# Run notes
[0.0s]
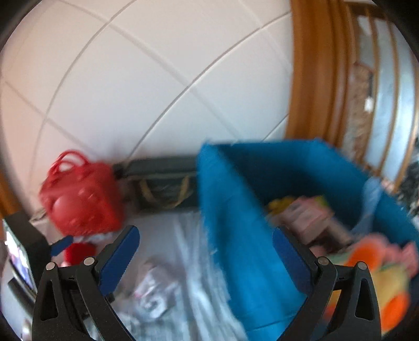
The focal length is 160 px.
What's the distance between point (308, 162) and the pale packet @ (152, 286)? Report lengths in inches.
23.4
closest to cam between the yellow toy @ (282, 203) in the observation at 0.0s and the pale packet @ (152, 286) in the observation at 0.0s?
pale packet
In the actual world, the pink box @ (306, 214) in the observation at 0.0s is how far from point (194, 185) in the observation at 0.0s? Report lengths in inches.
13.5
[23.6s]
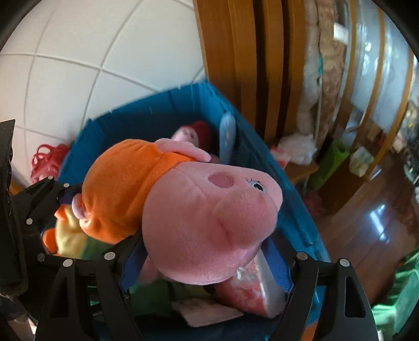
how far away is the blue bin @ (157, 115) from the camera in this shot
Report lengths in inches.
18.6
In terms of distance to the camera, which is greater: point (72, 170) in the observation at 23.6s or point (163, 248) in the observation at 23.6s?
point (72, 170) in the observation at 23.6s
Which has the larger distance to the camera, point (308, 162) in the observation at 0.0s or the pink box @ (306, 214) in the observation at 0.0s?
point (308, 162) in the observation at 0.0s
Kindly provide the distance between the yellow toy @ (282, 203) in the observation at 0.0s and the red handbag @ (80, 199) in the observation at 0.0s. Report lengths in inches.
24.2
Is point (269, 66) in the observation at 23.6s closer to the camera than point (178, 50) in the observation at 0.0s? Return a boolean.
False
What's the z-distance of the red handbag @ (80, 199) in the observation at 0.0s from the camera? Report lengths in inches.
13.9
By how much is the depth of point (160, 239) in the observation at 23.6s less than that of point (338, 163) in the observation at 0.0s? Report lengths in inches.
10.2
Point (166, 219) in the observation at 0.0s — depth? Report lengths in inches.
21.5
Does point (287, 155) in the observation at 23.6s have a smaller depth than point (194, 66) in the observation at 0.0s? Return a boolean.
False
